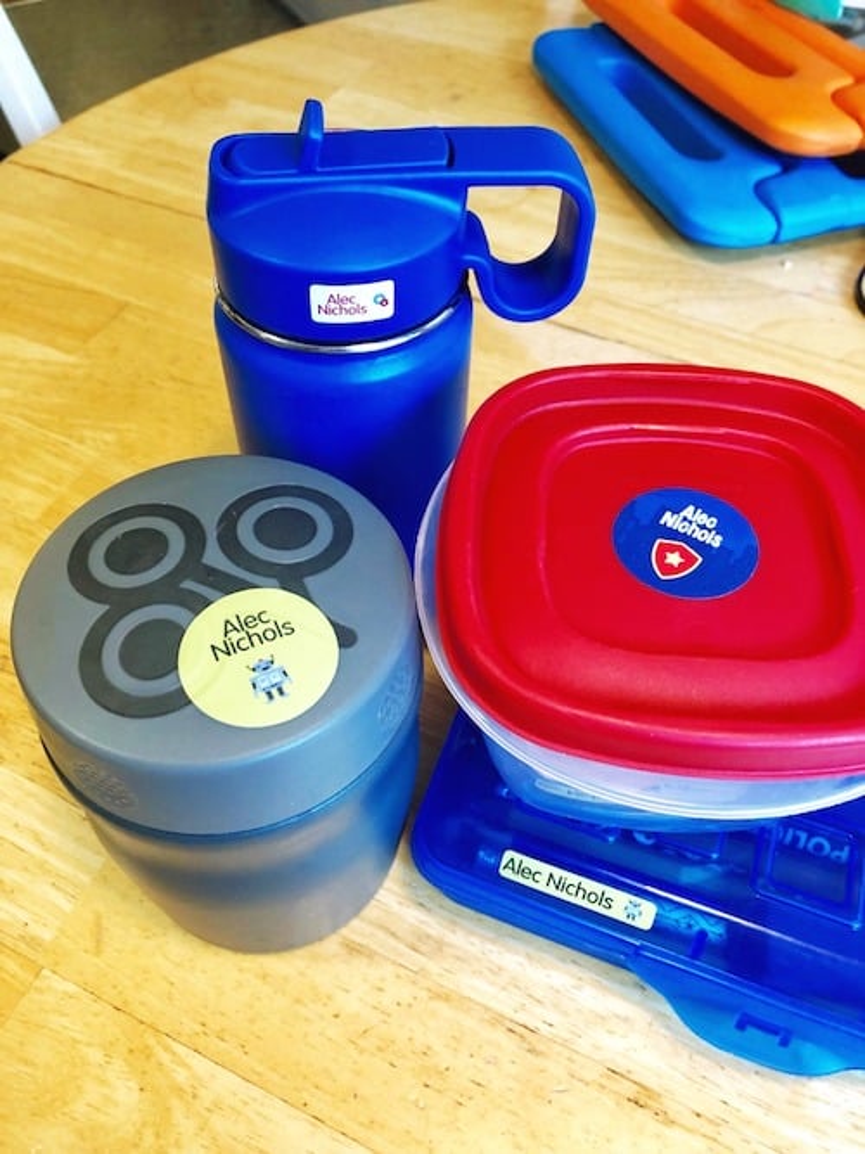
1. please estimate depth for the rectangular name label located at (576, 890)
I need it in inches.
Looks like 17.3 in.
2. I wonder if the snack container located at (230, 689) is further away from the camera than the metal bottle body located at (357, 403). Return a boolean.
False
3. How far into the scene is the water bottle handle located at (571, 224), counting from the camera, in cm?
I'd say 48.5 cm.
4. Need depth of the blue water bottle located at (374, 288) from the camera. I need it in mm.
Estimated at 432 mm.
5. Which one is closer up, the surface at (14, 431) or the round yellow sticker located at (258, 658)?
That's the round yellow sticker located at (258, 658).
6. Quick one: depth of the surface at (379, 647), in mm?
389 mm, roughly.
